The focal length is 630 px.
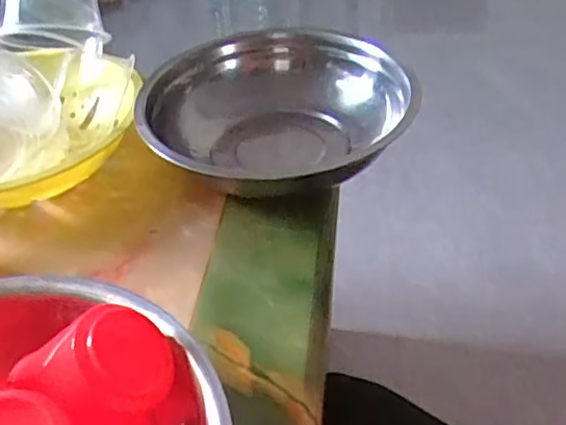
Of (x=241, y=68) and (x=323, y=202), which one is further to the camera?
(x=241, y=68)

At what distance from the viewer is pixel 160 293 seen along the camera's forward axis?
1.658 ft

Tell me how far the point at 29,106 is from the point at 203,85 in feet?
0.537

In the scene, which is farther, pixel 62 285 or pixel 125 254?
pixel 125 254

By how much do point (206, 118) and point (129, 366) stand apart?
1.072 feet

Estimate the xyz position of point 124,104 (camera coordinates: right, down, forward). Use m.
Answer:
(-0.169, -0.115, 0.671)

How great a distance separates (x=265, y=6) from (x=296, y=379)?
6.473ft

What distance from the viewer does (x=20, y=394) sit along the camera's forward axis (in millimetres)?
291

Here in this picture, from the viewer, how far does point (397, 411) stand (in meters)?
0.511

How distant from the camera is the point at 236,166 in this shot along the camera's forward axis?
627 mm

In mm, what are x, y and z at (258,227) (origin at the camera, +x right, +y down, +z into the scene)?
(-21, 13, 552)

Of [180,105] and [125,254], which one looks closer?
[125,254]

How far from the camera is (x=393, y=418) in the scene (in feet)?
1.671

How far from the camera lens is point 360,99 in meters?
0.649

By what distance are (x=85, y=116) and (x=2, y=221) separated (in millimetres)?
182

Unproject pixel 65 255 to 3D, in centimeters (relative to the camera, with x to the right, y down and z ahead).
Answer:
(-18.3, 3.6, 52.9)

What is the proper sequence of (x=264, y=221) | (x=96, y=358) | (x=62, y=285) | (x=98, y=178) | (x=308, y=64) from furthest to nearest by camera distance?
(x=308, y=64), (x=98, y=178), (x=264, y=221), (x=62, y=285), (x=96, y=358)

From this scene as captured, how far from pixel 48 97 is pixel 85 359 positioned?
0.322m

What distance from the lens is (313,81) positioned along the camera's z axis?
67.5 cm

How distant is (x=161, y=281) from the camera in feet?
1.684

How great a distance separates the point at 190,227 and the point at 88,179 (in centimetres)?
11.8

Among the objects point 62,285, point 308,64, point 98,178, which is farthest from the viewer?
point 308,64

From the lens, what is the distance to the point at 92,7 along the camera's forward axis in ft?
2.092
